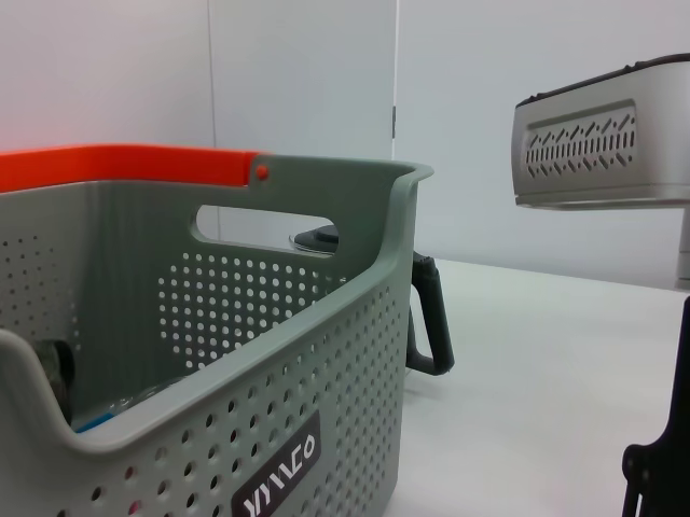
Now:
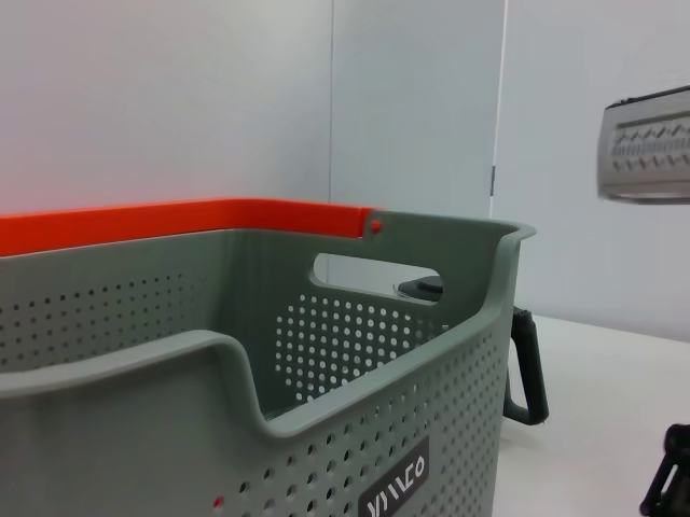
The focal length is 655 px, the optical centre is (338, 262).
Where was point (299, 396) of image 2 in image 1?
[189, 364]
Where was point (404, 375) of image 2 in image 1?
[282, 347]
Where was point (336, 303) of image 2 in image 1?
[224, 260]
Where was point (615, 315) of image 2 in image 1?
[516, 255]
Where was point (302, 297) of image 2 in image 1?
[185, 256]
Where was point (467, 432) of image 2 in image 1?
[365, 397]
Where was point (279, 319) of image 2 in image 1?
[161, 281]
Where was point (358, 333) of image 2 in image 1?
[250, 292]
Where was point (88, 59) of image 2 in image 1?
out of view
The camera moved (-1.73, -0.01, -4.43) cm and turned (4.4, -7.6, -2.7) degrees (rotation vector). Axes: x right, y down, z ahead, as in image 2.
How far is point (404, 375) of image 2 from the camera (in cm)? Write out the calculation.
Match in image 1: (282, 347)
Lens distortion: small
With the camera's turn undone = (282, 347) rotated by (-4.4, 7.6, 2.7) degrees = (364, 398)
Shift in x = 364 − 404 = -40 px
Pixels from centre = 364 − 338 = 26 px
Depth = (focal length × move right − pixels from centre × move ahead) ÷ shift = (655 × (-1.73) − 26 × (-4.43)) ÷ (-40) = (-1133.15 − (-115.18)) ÷ (-40) = -1017.97 ÷ (-40) = 25.4 cm
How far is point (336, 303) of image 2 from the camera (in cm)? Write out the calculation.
Match in image 1: (224, 260)
Lens distortion: small
With the camera's turn undone = (224, 260) rotated by (-4.4, 7.6, 2.7) degrees = (311, 307)
Shift in x = 311 − 336 = -25 px
Pixels from centre = 311 − 338 = -27 px
Depth = (focal length × move right − pixels from centre × move ahead) ÷ shift = (655 × (-1.73) − (-27) × (-4.43)) ÷ (-25) = (-1133.15 − 119.61) ÷ (-25) = -1252.76 ÷ (-25) = 50.1 cm
